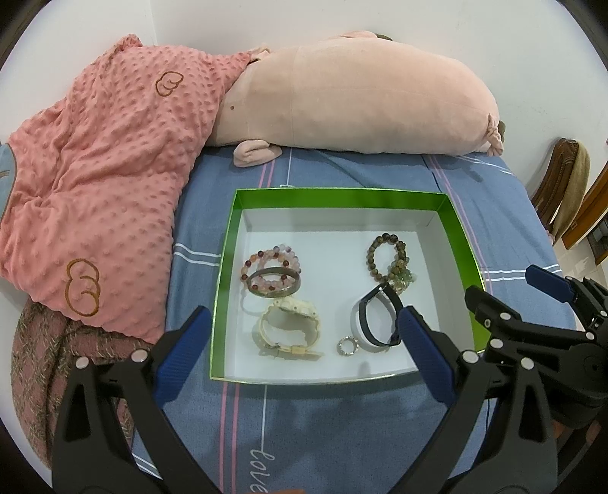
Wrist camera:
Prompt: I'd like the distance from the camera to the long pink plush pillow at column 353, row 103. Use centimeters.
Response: 32.8 centimeters

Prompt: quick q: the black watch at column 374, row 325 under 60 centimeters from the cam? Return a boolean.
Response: true

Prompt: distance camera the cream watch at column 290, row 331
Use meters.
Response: 0.246 meters

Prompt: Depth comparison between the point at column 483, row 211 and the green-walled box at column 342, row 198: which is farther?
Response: the point at column 483, row 211

